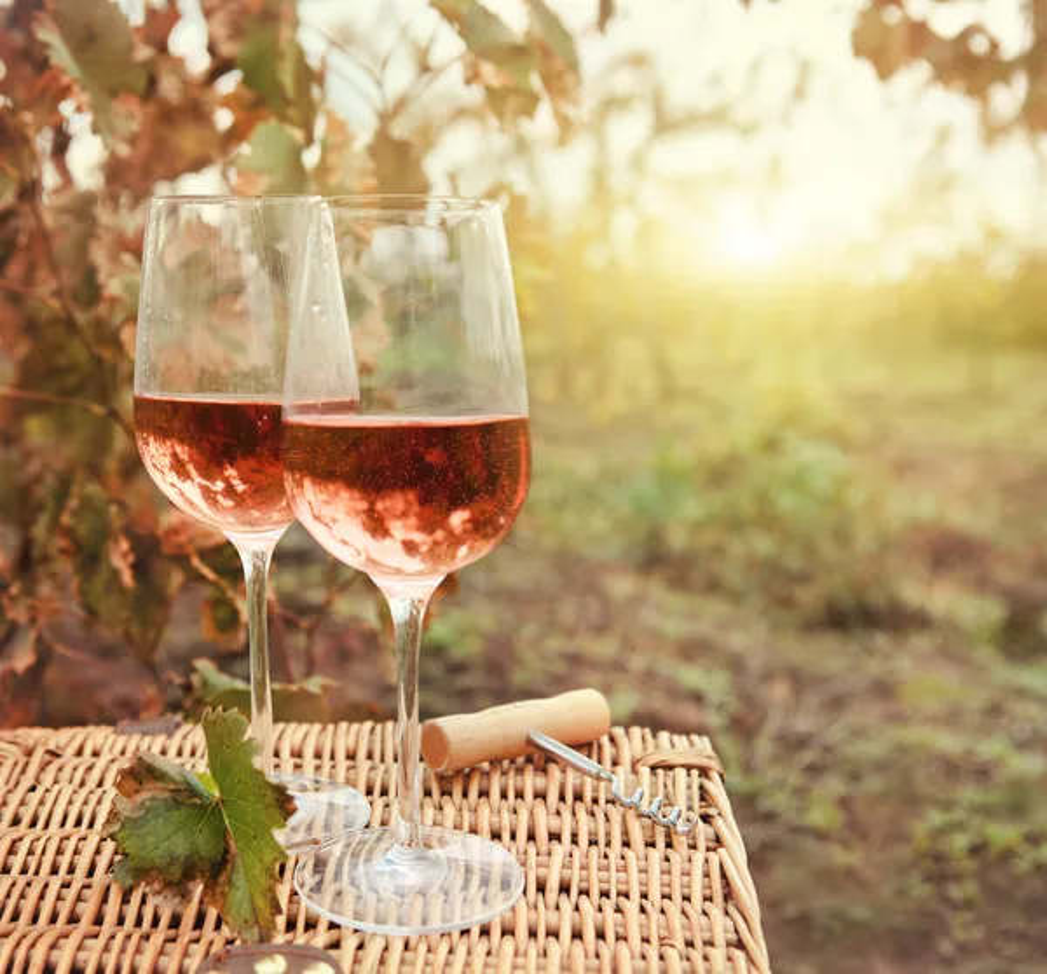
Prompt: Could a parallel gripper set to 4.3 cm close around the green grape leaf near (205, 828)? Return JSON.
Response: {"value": false}

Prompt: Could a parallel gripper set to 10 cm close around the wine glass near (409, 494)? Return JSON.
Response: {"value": true}

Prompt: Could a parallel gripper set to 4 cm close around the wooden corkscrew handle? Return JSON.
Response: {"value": true}

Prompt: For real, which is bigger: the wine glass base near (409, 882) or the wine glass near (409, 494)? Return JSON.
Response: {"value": "wine glass"}

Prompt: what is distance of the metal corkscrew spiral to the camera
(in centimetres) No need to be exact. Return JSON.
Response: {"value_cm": 74}

